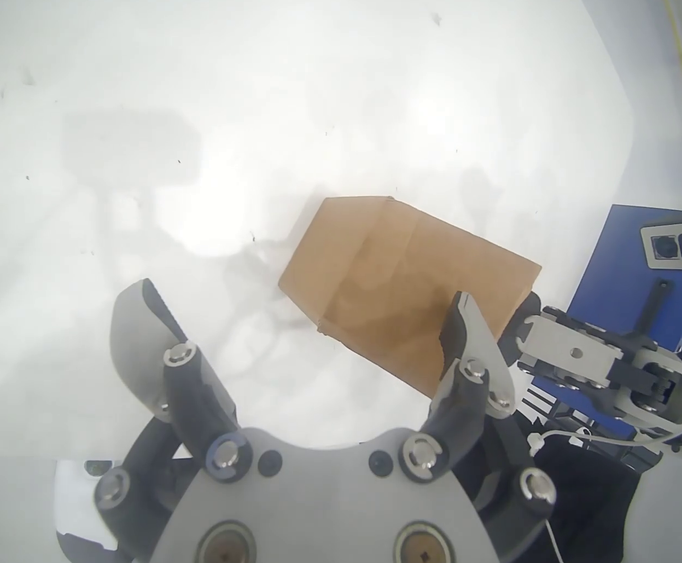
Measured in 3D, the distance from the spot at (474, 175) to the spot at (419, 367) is 228 mm.
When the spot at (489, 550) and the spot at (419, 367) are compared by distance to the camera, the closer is the spot at (489, 550).
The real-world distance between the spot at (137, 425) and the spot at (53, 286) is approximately 116 mm.
